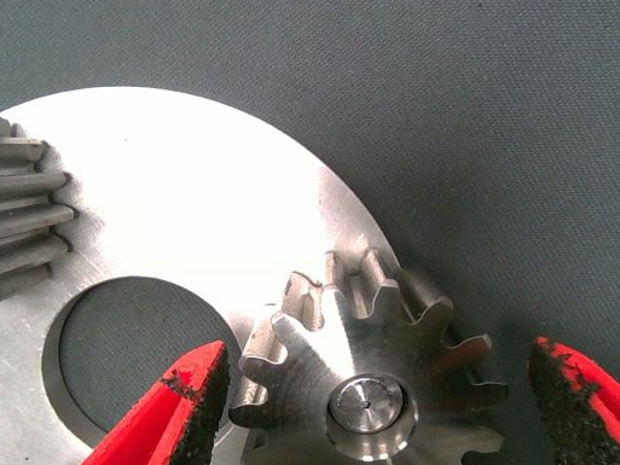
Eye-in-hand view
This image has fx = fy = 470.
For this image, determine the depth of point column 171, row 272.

114 millimetres

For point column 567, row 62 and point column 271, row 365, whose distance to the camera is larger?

point column 567, row 62

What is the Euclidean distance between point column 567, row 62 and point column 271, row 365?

99 millimetres

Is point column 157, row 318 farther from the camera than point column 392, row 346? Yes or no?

yes

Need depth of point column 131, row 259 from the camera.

113 millimetres

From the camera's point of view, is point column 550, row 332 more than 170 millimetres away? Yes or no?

no

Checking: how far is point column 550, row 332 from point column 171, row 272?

100 millimetres

